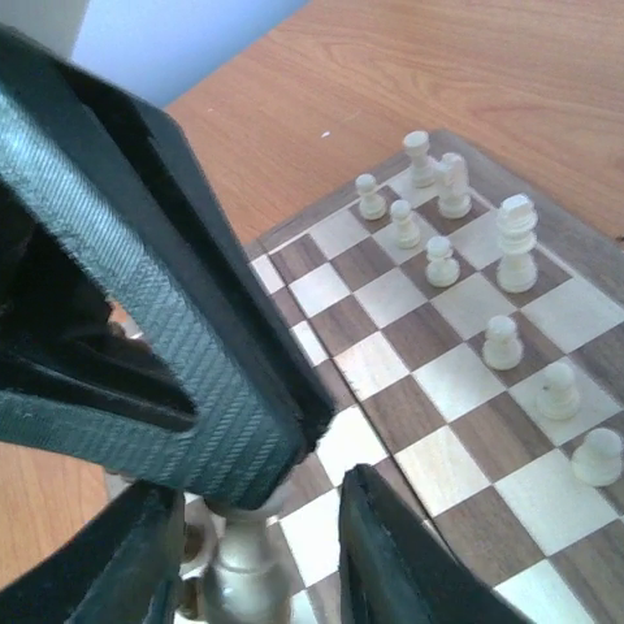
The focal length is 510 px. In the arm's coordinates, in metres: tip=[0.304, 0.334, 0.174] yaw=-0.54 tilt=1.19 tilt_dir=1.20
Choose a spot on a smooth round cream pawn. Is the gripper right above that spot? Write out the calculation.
Smooth round cream pawn: at (597, 462)
Spot straight below the gripper: (268, 482)
Offset right in the picture ≈ 0.077 m
Offset up in the picture ≈ 0.035 m
Picture right, in the arm's axes = (cos(yaw), sin(yaw)) = (cos(-0.54), sin(-0.54)) = (0.858, -0.514)
Picture up, in the arm's axes = (-sin(yaw), cos(yaw)) = (0.514, 0.858)
Move = offset right × picture right + offset up × picture up = 0.077 × (0.858, -0.514) + 0.035 × (0.514, 0.858) = (0.084, -0.010) m
Target = tip + move = (0.304, 0.334) + (0.084, -0.010) = (0.388, 0.324) m
Distance to move = √(0.084² + (-0.010)²) = 0.085 m
Lined up (within 0.02 m)? 0.085 ≥ 0.02, so no
